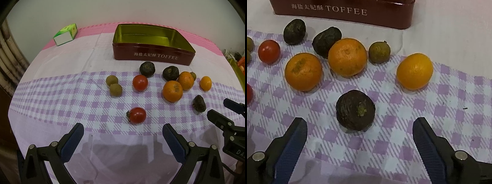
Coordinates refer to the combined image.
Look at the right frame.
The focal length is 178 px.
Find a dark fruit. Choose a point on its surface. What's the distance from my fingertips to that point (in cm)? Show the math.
Where the fingertips would meet: pixel (362, 123), depth ≈ 12.9 cm
Dark fruit: pixel (355, 114), depth ≈ 14.8 cm
Ahead = object depth - fingertip depth = 14.8 - 12.9 = 1.9 cm
Right of the fingertips ≈ -0.6 cm
Down from the fingertips ≈ -0.3 cm
Total distance = √(ahead² + right² + down²) = √(1.9² + (-0.6)² + (-0.3)²) = 2.0 cm
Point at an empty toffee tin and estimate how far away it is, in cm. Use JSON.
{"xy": [345, 13], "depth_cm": 23.8}
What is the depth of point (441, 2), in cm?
27.5
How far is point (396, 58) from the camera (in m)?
0.21
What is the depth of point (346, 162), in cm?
14.9
